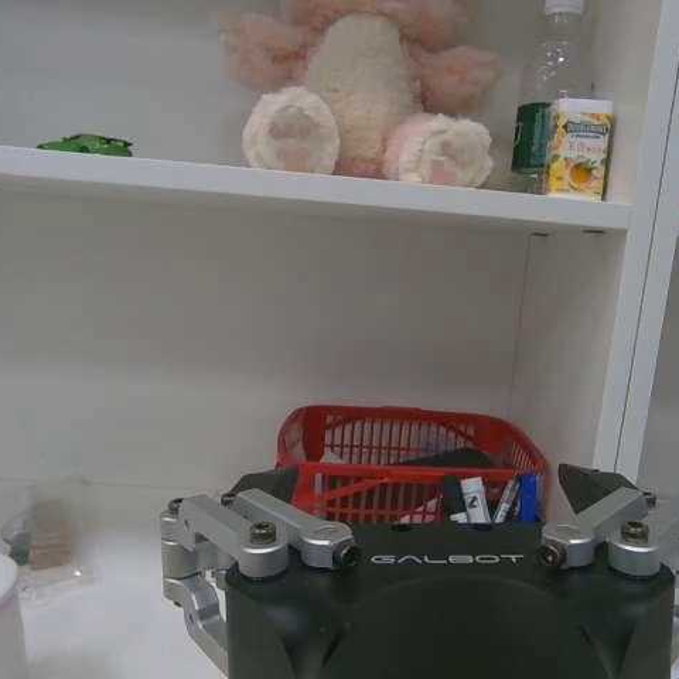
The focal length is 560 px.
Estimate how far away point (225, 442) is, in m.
0.650
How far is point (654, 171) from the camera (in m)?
0.394
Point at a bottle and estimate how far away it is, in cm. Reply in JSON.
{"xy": [555, 77], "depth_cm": 47.1}
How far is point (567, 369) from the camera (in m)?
0.497
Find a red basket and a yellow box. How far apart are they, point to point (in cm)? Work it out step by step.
Red basket: at (362, 488), depth ≈ 47.6 cm
Yellow box: at (583, 120), depth ≈ 42.7 cm
Gap in the image plane ≈ 34.2 cm
Depth gap = 47.6 - 42.7 = 4.9 cm
Distance = √(gap in the image plane² + depth gap²) = √(34.2² + 4.9²) = 34.5 cm
